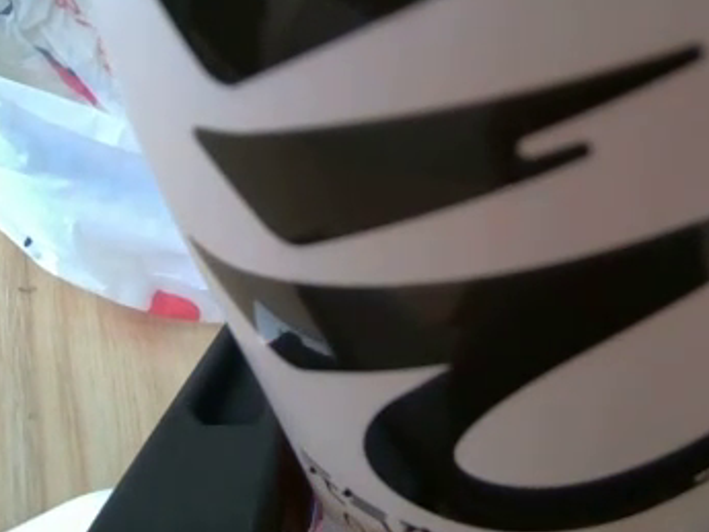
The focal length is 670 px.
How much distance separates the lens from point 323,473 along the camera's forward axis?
0.08m

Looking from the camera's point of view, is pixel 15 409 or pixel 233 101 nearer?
pixel 233 101

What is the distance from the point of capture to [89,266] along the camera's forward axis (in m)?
0.21

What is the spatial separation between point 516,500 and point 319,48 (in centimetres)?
4.6

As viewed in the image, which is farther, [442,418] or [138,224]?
[138,224]

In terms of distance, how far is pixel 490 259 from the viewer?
4.6 cm

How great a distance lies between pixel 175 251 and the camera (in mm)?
232

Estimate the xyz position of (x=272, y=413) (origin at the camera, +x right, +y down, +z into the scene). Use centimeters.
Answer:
(-1.0, 1.9, 8.7)

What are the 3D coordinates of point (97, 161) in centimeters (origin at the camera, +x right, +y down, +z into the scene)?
(-7.7, -3.2, 21.4)

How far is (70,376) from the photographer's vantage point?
0.661ft

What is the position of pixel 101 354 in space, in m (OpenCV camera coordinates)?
(-0.074, 0.026, 0.214)

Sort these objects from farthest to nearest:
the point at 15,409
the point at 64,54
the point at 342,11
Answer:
the point at 64,54 → the point at 15,409 → the point at 342,11

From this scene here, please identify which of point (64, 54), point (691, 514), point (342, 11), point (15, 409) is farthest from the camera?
point (64, 54)

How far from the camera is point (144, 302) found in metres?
0.23

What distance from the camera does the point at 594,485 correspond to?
2.37 inches

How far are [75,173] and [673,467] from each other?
19.1 centimetres

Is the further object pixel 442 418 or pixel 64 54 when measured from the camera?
pixel 64 54

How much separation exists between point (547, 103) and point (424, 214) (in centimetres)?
1.1

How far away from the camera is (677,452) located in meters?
0.06

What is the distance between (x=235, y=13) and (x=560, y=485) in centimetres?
4.8

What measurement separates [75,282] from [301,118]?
0.615ft

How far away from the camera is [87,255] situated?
21.3cm
